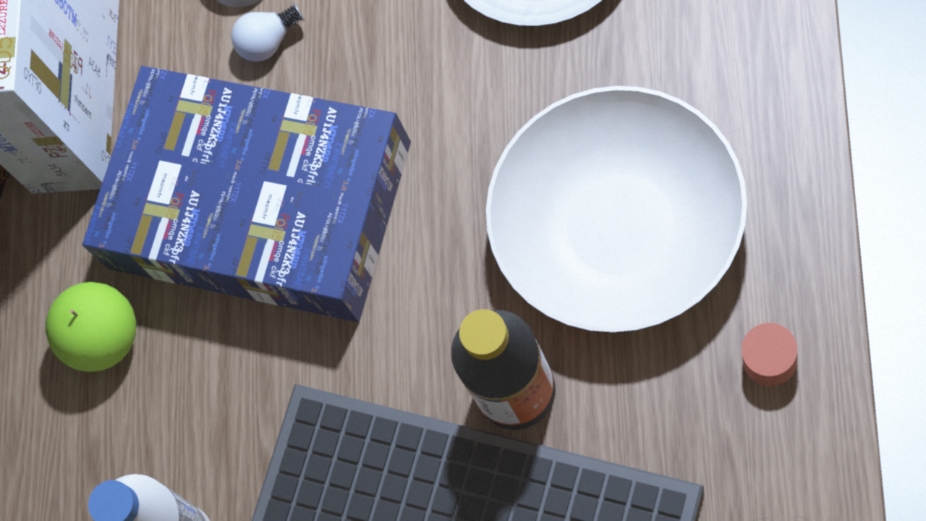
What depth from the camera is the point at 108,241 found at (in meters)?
1.42

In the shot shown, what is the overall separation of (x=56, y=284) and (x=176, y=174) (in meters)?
0.14

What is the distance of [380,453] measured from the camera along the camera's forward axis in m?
1.37

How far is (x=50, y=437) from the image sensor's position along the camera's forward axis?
4.716ft

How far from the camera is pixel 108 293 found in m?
1.41

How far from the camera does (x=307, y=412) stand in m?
1.39

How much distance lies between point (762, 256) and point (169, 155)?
17.14 inches

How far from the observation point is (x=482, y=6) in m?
1.47

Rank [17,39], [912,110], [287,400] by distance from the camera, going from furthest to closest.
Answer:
[912,110] > [287,400] > [17,39]

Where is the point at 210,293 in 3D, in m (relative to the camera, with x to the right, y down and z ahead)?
(-0.188, 0.024, 1.452)

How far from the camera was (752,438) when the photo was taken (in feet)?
4.43

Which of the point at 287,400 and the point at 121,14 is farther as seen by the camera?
the point at 121,14

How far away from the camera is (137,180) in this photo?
1427 mm

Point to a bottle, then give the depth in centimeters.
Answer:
(503, 368), 126.8 centimeters

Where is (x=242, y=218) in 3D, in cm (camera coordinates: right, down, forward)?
(-15.8, -3.0, 140.3)

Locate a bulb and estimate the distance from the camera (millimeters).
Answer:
[262,32], 1475 millimeters

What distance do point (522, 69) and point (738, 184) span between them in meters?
0.20

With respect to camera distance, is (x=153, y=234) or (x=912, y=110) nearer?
(x=153, y=234)

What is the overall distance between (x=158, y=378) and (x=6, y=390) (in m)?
0.12
